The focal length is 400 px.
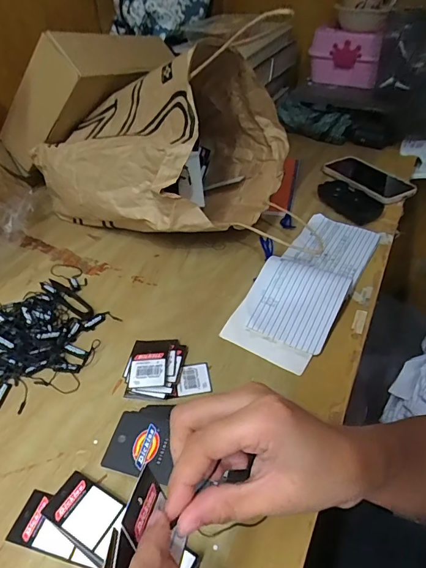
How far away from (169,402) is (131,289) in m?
0.180

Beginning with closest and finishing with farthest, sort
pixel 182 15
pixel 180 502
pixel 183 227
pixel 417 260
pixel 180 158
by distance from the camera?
pixel 180 502 → pixel 180 158 → pixel 183 227 → pixel 182 15 → pixel 417 260

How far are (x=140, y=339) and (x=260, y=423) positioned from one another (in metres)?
0.279

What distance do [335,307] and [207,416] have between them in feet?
0.936

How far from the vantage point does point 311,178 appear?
73.5cm

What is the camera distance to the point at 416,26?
2.271 ft

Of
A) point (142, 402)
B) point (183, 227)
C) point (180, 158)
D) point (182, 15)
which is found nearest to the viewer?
point (142, 402)

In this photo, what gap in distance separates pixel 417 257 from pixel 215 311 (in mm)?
958

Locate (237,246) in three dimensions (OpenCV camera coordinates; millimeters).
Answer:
(36, -54, 579)

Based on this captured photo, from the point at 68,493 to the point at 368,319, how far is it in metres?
0.356

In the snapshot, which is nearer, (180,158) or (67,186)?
(180,158)

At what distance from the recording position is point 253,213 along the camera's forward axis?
1.840 feet

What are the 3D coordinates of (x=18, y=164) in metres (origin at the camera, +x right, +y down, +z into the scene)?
(-0.317, -0.194, 0.648)

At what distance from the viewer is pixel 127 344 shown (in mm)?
441

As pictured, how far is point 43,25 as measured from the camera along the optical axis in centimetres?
65.2

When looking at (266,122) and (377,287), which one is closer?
(377,287)

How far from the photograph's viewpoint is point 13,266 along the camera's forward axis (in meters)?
0.548

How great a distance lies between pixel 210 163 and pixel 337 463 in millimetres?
576

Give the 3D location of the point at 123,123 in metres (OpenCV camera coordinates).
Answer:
(-0.125, -0.226, 0.561)

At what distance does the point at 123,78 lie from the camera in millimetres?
554

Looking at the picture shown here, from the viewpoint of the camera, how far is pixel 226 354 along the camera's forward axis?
42.9cm

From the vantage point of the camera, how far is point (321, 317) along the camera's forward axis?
0.442 metres

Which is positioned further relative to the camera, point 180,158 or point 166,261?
point 166,261
